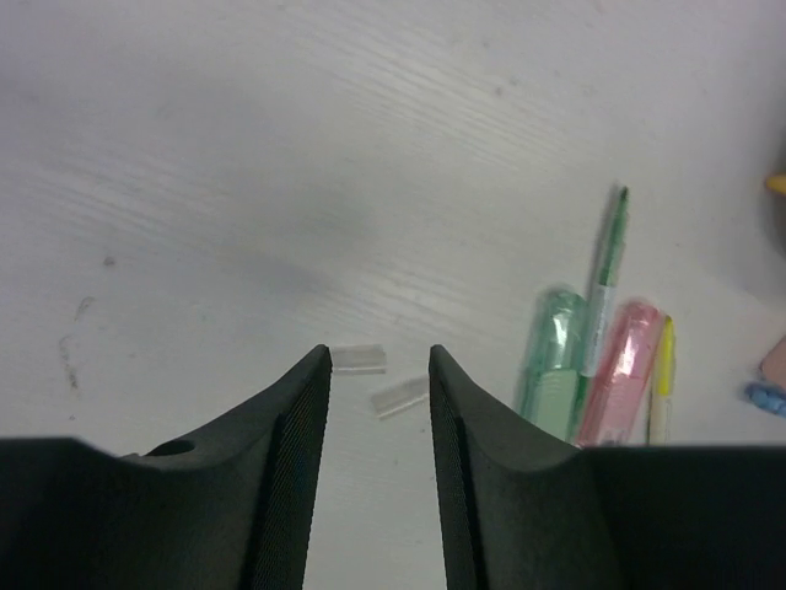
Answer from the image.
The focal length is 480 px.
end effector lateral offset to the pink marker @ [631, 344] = Right by 124 millimetres
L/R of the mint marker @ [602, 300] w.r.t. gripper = Right
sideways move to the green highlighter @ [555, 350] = Right by 82 millimetres
